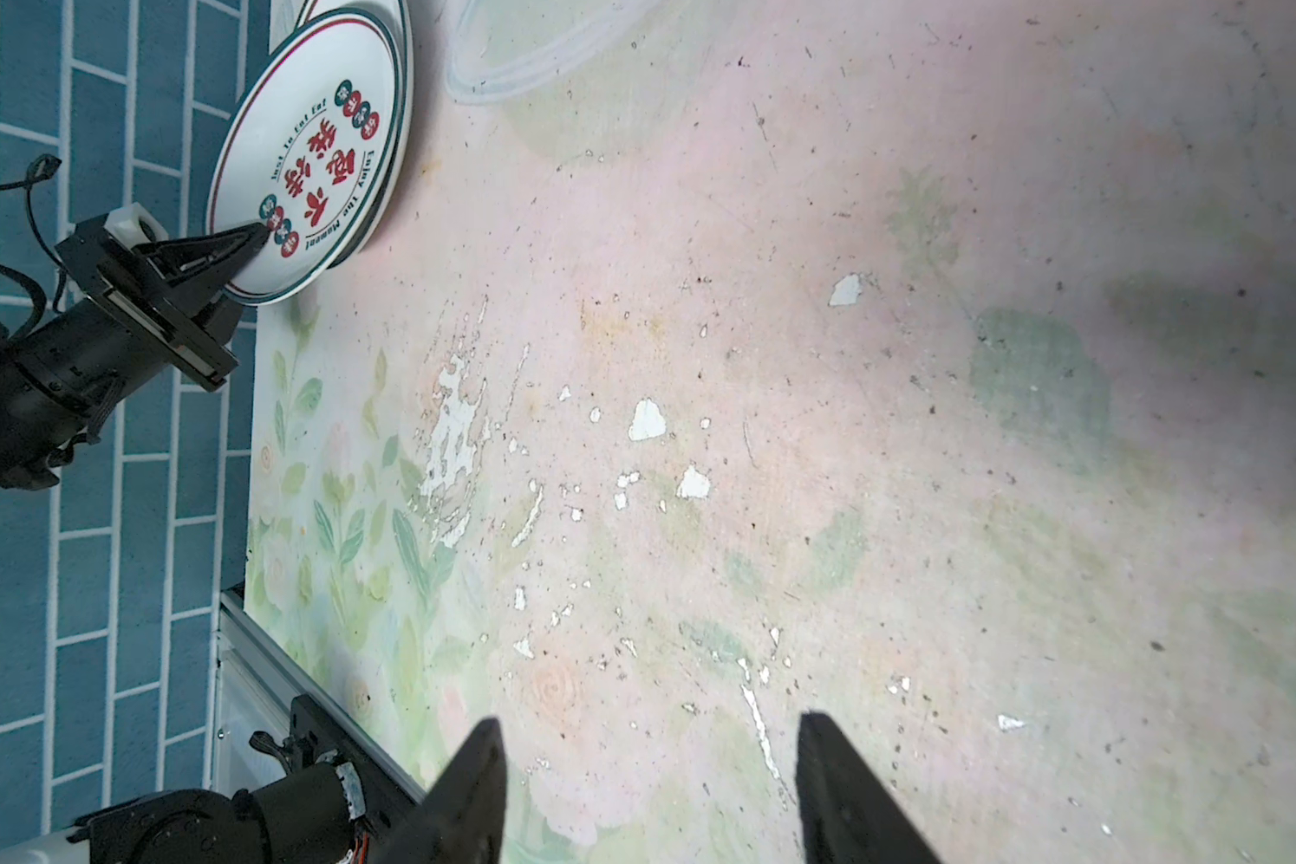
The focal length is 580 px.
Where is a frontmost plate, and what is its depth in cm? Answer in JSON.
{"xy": [309, 139], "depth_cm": 44.3}
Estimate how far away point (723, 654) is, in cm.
23.9
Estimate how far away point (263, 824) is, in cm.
36.5
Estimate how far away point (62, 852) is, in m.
0.300
